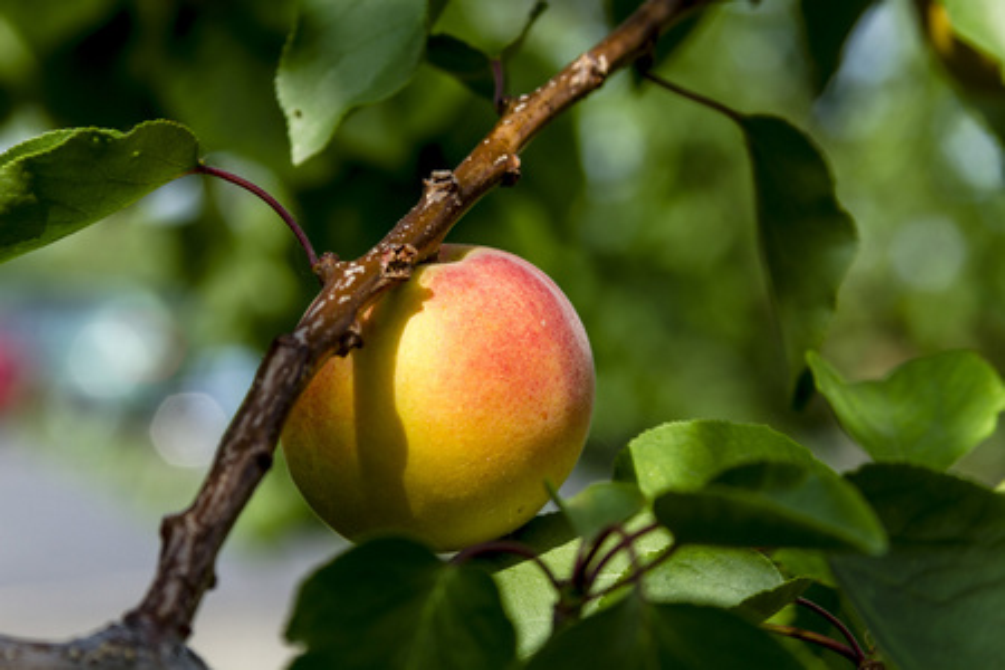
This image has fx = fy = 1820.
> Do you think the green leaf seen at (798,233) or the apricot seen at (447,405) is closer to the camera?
The apricot.
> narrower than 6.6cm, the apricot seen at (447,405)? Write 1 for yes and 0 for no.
1
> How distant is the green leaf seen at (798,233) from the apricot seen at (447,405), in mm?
91mm.
